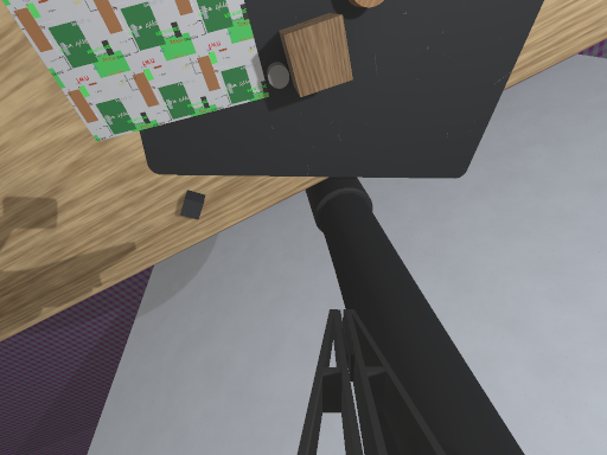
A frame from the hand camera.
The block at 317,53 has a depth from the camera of 0.28 meters.
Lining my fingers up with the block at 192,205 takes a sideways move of 0.16 meters left.
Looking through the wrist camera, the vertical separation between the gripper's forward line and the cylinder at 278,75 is 0.11 meters up.
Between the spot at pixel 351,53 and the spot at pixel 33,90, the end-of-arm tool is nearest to the spot at pixel 351,53.
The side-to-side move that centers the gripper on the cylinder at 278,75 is 0.04 meters left.
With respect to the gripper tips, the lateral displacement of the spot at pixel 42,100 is 0.30 meters left.
